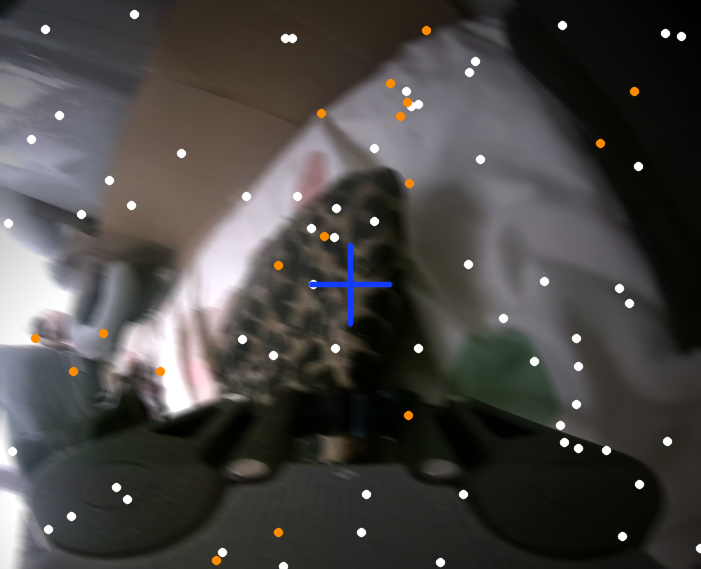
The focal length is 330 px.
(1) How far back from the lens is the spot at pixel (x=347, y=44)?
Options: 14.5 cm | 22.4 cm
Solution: 22.4 cm
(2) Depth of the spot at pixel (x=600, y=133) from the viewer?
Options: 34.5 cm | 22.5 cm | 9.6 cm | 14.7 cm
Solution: 9.6 cm
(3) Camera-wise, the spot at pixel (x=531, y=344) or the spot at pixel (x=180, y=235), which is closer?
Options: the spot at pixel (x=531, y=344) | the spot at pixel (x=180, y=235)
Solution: the spot at pixel (x=531, y=344)
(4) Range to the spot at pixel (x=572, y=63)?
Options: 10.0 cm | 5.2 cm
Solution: 10.0 cm
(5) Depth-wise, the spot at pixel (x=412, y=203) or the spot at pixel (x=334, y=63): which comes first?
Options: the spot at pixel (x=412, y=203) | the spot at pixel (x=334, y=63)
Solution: the spot at pixel (x=412, y=203)
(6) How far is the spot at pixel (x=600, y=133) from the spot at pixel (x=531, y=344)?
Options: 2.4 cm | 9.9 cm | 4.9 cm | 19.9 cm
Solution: 9.9 cm
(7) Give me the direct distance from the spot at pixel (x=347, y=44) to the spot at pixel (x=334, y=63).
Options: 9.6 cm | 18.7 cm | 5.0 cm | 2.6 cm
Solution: 2.6 cm
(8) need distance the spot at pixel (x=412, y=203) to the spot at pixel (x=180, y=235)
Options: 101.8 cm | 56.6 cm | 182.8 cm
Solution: 56.6 cm
